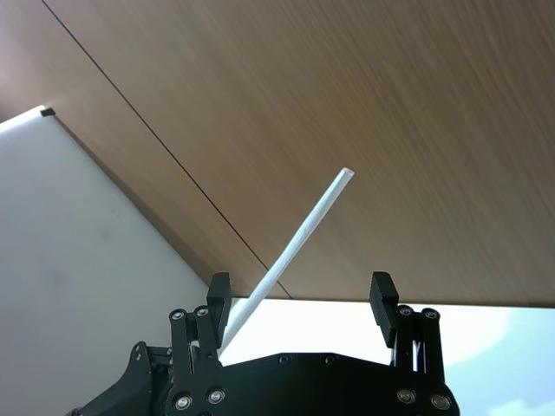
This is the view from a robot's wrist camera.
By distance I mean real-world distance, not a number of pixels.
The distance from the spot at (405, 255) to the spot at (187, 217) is 0.50 m.
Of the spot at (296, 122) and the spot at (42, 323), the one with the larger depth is the spot at (42, 323).
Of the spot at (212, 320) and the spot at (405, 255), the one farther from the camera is the spot at (405, 255).
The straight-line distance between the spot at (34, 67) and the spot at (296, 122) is 0.67 m.
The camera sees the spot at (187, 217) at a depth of 0.78 m.
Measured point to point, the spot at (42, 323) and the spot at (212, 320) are 0.82 m apart.
